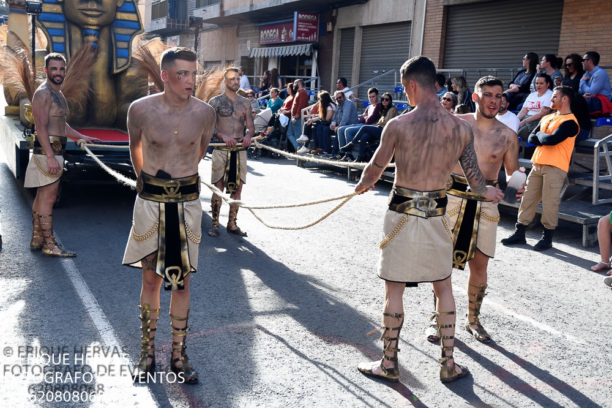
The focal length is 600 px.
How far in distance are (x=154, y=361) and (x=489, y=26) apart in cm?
1366

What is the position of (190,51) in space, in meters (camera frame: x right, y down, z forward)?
(-0.71, -0.94, 3.69)

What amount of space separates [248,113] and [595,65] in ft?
19.5

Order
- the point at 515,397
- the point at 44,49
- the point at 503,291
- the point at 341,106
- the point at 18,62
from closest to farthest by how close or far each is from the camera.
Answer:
the point at 515,397 → the point at 503,291 → the point at 18,62 → the point at 44,49 → the point at 341,106

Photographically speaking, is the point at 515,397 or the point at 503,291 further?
the point at 503,291

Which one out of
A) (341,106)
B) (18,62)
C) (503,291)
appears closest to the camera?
(503,291)

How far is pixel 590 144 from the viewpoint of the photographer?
29.8 feet

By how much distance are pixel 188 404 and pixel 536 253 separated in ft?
17.1

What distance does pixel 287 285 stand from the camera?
573cm

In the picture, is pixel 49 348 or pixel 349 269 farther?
pixel 349 269

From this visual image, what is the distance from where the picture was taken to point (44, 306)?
4836 mm

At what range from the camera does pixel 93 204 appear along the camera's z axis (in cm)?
899

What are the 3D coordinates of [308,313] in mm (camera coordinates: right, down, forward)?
(23, 915, 5023)

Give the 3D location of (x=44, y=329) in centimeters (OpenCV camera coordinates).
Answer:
(-191, 91, 438)

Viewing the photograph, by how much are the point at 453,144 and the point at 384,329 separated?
1264mm

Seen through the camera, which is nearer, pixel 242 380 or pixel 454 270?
pixel 242 380

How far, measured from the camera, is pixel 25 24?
11.7m

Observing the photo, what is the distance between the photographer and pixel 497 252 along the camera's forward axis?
7297 millimetres

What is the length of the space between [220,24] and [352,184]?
20731 mm

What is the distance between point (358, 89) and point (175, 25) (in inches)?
694

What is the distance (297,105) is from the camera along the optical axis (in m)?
16.0

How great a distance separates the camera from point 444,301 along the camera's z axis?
3900 millimetres

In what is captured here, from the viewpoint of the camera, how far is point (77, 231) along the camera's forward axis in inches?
291
